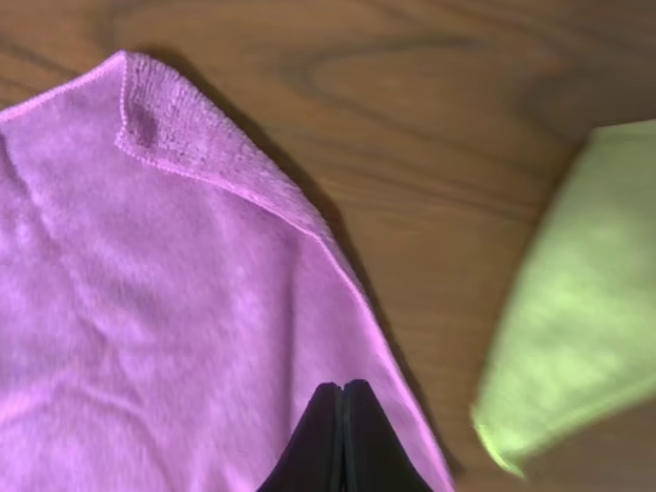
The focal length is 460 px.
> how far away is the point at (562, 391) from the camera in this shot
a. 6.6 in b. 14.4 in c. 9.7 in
c
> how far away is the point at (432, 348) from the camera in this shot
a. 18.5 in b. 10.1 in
b
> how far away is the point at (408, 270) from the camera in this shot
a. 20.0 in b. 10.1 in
b
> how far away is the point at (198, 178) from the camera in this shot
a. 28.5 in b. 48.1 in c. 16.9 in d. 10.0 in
d
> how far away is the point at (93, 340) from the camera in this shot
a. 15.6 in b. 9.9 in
b
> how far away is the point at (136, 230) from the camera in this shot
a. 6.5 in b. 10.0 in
b
